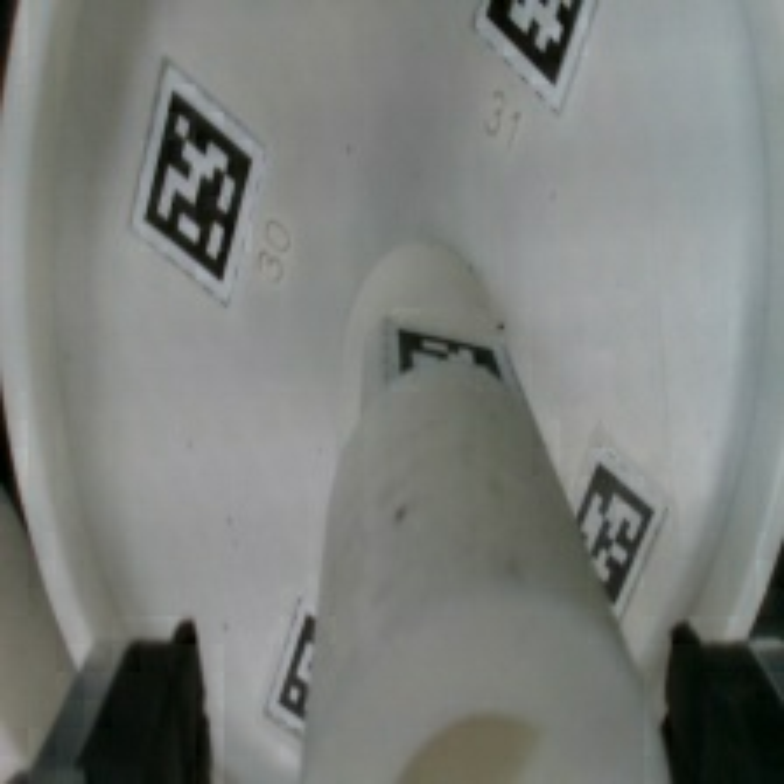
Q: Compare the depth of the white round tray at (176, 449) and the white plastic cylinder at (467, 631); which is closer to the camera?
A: white plastic cylinder
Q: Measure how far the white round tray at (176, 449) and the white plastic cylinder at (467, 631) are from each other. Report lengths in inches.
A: 4.7
